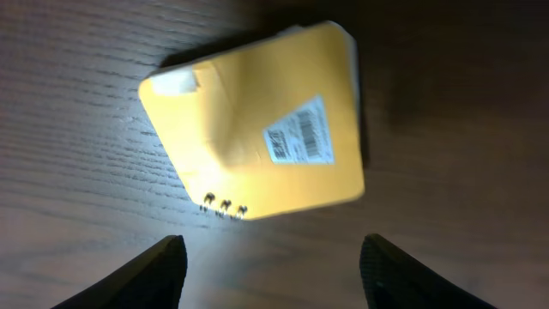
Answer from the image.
[request] is the small yellow packet at pixel [256, 120] behind the spot at pixel [13, 221] depth-wise
[reply] no
[request] Of the two, the spot at pixel [303, 240] and the spot at pixel [391, 275], which is closest to the camera? Answer in a sentence.
[reply] That's the spot at pixel [391, 275].
[request] Estimate, in the real 3D scene, the distance from the small yellow packet at pixel [256, 120] to the spot at pixel [303, 240]. Answer in a sentence.
[reply] That's roughly 0.093 metres.
[request] I want to know how far the spot at pixel [504, 291] is from the camera. Answer in a sentence.
[reply] The camera is 0.200 metres from the spot at pixel [504, 291].
[request] How far is the spot at pixel [391, 275] away from the spot at pixel [13, 221]? Tell me briefly.
[reply] Close to 0.197 metres.
